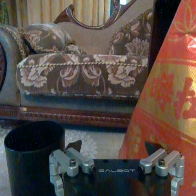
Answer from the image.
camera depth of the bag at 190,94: 15.8 cm
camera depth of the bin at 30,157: 46.6 cm
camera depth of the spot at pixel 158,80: 20.5 cm
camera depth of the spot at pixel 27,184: 49.0 cm
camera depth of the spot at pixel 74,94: 92.1 cm
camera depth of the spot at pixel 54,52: 107.4 cm
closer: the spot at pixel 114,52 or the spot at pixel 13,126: the spot at pixel 13,126
